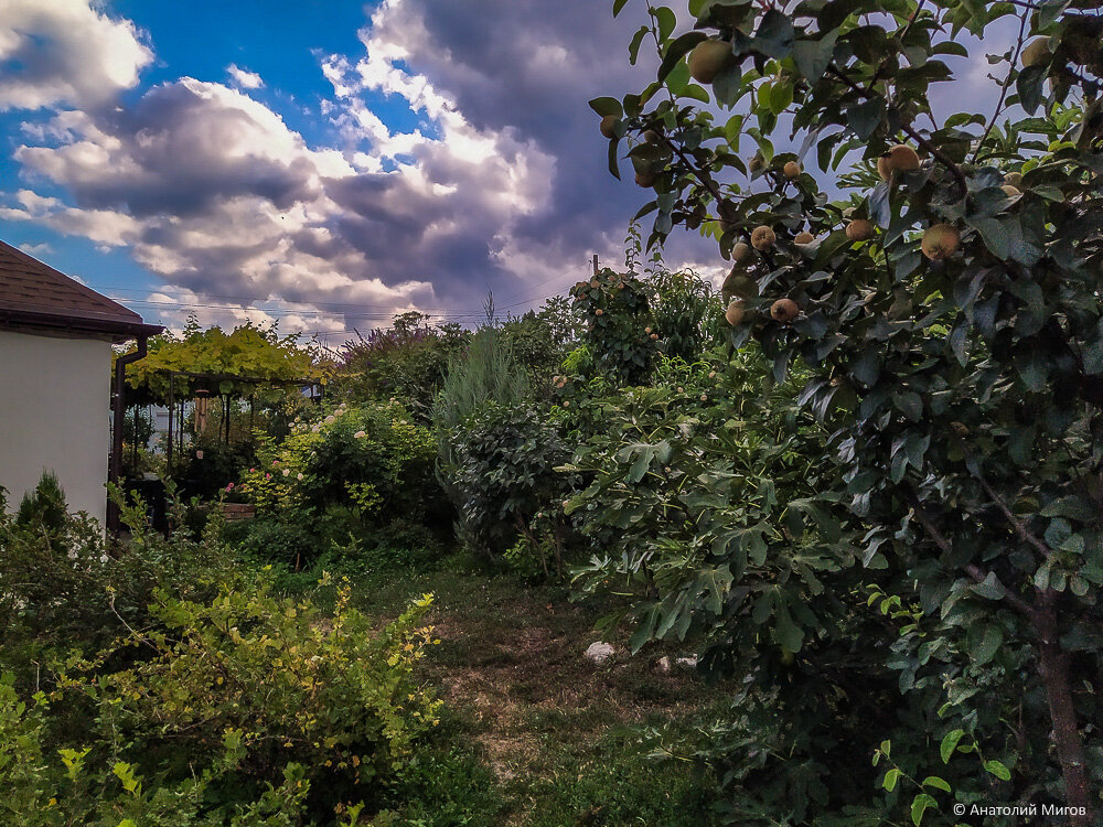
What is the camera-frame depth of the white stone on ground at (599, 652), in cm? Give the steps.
Opposite edges: (584, 652), (615, 652)
Physical span across the view ≈ 20.3 cm
Span in the image = 615 - 584 = 31 px
Focal length ≈ 660 px
Depth = focal length * physical span / span in the image = 660 * 20.3 / 31 = 432.2 cm
